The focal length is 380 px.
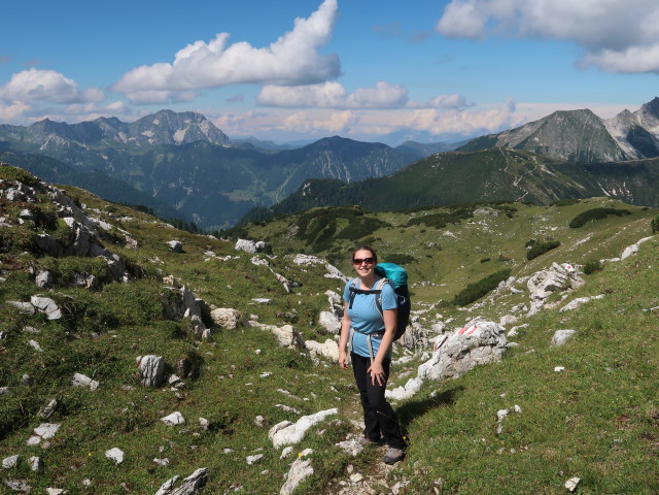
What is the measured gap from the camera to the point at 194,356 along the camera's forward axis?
15352mm

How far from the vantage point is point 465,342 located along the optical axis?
44.8ft

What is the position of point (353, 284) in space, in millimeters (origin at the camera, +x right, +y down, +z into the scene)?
(564, 853, 8750)

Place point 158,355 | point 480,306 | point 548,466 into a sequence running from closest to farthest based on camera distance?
point 548,466
point 158,355
point 480,306

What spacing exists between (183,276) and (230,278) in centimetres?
356

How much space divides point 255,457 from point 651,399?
9.26 meters

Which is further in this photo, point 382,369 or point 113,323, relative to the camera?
point 113,323

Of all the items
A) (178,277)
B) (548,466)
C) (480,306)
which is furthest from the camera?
(480,306)

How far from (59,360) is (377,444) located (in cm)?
1050

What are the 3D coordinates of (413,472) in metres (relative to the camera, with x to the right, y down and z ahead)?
(1.71, 4.59, 7.66)

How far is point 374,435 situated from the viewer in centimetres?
894

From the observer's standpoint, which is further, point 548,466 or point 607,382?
point 607,382

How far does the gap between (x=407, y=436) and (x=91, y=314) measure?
12985 mm

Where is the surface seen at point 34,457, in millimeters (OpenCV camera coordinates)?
(-7157, 5084, 9102)

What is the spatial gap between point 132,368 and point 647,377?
594 inches

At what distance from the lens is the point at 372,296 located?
8133 mm

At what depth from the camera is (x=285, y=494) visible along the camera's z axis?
7.89 meters

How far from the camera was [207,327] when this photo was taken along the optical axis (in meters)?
19.9

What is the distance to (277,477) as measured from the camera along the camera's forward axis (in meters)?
8.79

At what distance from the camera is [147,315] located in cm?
1680

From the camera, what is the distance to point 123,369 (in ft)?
43.1

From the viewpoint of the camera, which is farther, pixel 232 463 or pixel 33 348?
pixel 33 348

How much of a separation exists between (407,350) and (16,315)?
20.7m
